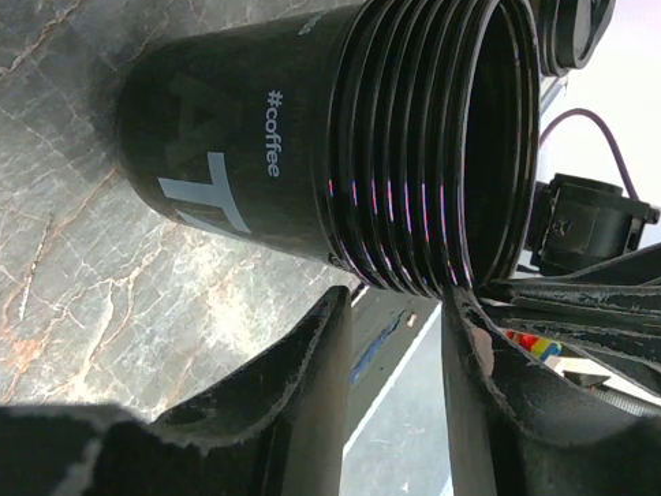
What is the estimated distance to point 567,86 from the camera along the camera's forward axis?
2.372ft

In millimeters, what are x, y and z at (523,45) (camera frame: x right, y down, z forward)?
(59, -61, 171)

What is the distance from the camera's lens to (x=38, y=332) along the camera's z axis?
0.210 m

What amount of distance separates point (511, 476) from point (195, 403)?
0.143ft

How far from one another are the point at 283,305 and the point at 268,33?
191 millimetres

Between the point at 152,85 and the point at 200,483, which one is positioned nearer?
the point at 200,483

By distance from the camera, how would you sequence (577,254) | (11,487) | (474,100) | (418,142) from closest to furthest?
(11,487)
(418,142)
(474,100)
(577,254)

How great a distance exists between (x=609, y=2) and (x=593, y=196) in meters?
0.166

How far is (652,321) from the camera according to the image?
0.137 m

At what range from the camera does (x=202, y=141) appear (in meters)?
0.168

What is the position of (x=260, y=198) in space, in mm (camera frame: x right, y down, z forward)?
(-18, -13, 161)

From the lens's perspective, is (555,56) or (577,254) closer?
(555,56)

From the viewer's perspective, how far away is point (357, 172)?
140 mm

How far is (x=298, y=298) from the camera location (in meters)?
0.340

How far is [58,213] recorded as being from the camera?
0.202 meters

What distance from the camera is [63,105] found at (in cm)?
19.1

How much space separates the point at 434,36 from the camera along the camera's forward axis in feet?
0.436

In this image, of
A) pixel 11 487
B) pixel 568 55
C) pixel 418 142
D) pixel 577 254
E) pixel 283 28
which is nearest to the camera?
pixel 11 487

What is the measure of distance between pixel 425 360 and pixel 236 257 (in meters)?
0.317

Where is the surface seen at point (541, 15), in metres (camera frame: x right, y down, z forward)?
(0.106, -0.117, 0.280)

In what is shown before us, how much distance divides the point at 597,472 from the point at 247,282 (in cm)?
26.4

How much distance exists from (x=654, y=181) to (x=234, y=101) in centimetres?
74.2

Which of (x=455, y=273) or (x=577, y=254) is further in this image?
(x=577, y=254)
